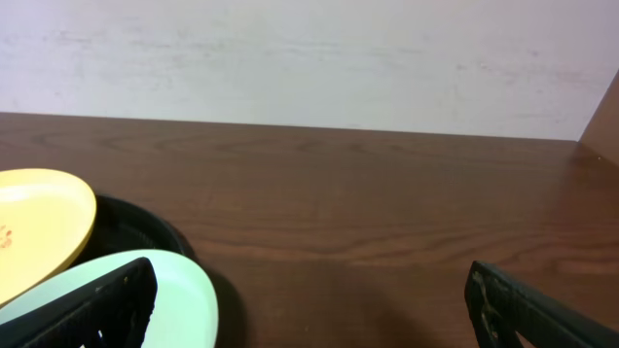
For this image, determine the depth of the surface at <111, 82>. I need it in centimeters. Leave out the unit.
56.9
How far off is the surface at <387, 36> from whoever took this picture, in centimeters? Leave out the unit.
53.3
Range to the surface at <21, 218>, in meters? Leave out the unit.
0.323
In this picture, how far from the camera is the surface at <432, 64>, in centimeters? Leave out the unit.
55.8
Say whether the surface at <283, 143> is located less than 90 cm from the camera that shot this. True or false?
True
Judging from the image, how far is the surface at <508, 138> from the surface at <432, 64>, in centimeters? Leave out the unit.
23.3
